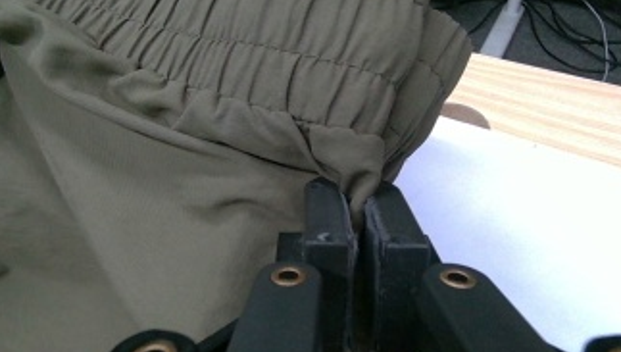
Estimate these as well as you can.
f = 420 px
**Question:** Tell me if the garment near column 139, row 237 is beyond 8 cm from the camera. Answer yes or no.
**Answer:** yes

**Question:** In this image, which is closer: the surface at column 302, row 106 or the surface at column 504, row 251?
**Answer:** the surface at column 302, row 106

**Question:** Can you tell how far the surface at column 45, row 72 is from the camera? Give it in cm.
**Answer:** 13.0 cm

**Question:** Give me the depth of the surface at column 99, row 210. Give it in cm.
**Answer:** 13.0 cm

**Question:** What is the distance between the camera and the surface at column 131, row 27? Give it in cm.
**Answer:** 14.0 cm

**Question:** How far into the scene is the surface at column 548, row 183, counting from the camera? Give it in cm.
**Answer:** 21.7 cm

